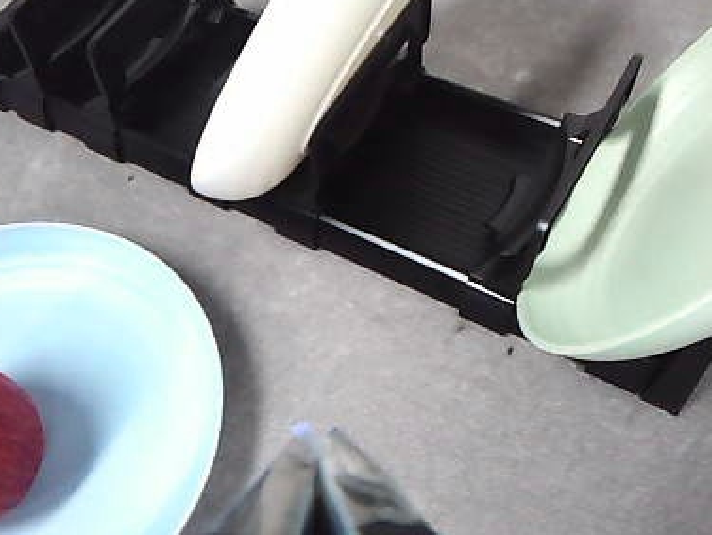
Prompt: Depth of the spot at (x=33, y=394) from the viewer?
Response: 37.6 centimeters.

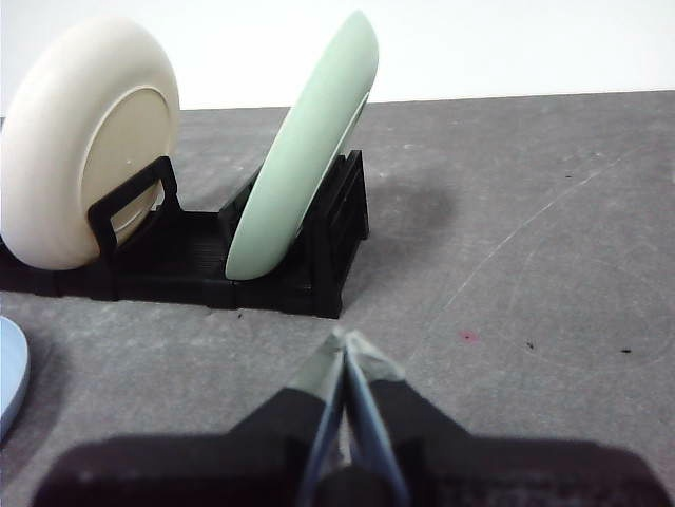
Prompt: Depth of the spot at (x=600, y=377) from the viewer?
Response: 26.5 centimeters.

